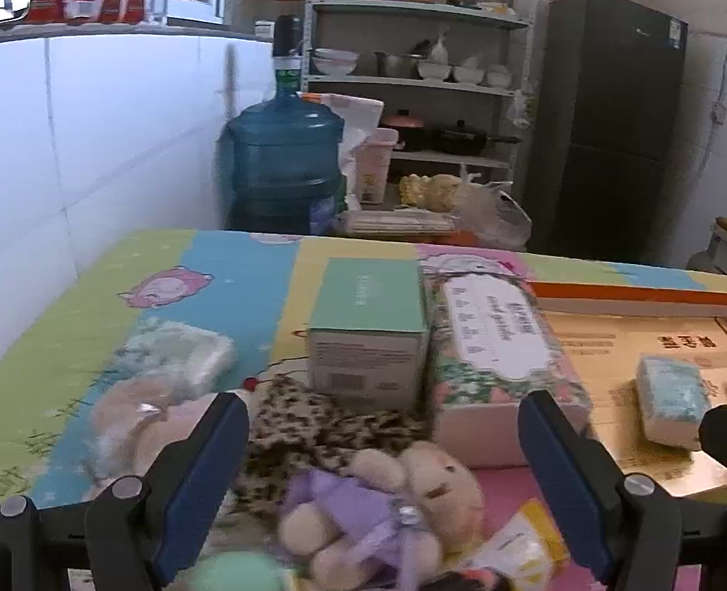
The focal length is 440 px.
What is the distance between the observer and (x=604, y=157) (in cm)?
164.4

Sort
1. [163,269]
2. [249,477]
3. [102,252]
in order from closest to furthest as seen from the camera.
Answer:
[249,477]
[163,269]
[102,252]

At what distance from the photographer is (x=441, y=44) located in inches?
64.56

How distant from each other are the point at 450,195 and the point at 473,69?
90.1 cm

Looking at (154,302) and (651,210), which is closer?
(154,302)

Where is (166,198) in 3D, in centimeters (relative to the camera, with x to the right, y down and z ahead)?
(-32.4, -15.5, 64.7)

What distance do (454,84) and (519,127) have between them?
0.357 metres

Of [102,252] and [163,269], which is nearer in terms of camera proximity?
[163,269]

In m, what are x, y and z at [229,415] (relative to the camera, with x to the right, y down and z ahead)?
(-0.034, 0.030, 0.103)

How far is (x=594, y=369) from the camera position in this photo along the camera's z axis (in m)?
0.299

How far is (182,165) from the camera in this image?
0.698 m

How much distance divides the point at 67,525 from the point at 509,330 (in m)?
0.236

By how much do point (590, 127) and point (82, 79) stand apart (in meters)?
1.846

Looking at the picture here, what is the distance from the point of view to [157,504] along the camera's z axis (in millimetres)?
70

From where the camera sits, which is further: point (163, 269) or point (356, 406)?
point (163, 269)

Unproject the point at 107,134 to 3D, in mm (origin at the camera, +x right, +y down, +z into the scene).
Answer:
(-324, -197, 450)

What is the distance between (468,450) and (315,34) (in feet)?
7.024

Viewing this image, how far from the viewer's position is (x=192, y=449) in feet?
0.286

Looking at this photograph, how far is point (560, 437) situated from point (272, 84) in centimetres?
144.6

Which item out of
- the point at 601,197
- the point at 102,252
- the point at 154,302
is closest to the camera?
the point at 154,302

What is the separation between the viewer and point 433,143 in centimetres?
195.2

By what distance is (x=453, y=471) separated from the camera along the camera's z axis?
0.188 m

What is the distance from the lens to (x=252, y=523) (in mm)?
171
